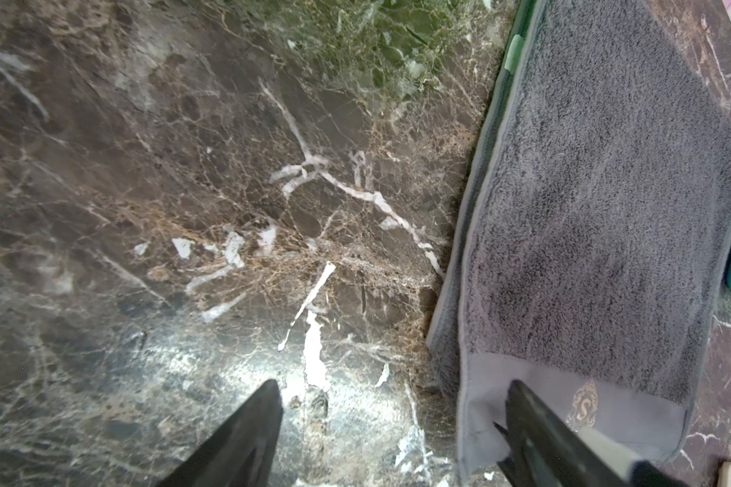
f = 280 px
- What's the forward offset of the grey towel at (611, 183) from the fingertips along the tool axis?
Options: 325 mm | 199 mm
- 199 mm
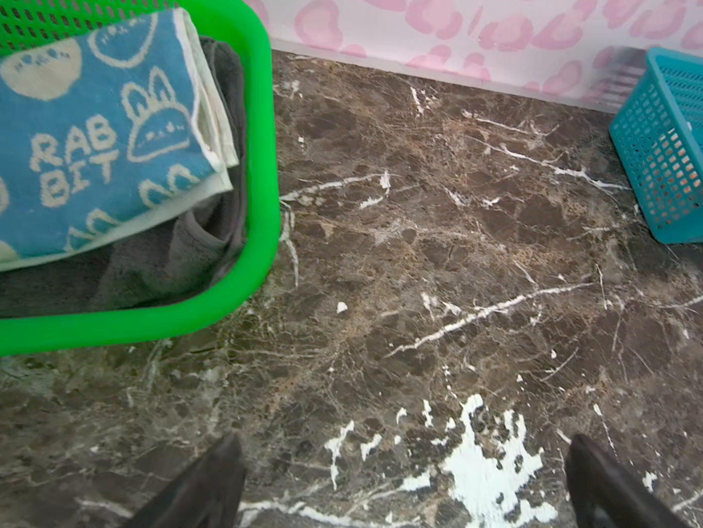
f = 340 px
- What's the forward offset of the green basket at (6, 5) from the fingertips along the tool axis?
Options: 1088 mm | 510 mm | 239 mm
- 239 mm
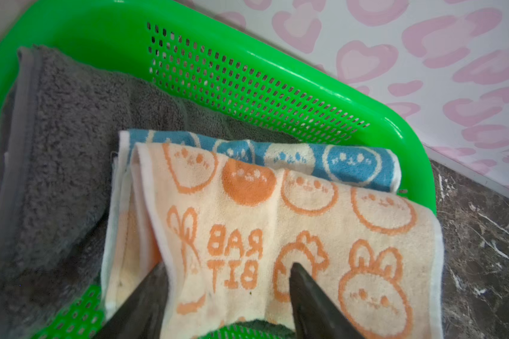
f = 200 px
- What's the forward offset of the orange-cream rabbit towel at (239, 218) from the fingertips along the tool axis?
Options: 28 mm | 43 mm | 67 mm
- 67 mm
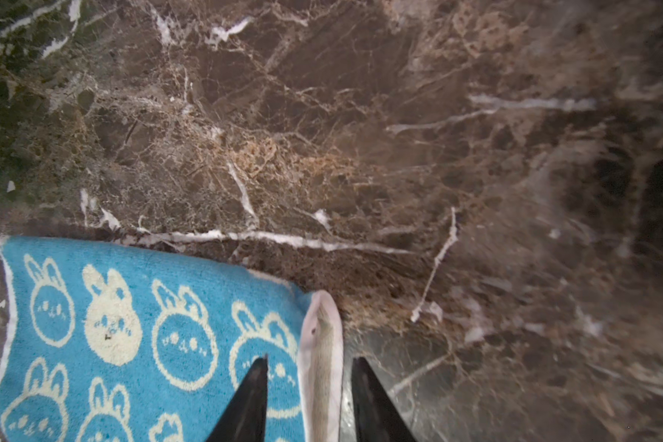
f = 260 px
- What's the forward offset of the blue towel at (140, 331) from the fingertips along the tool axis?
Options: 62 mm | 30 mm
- 62 mm
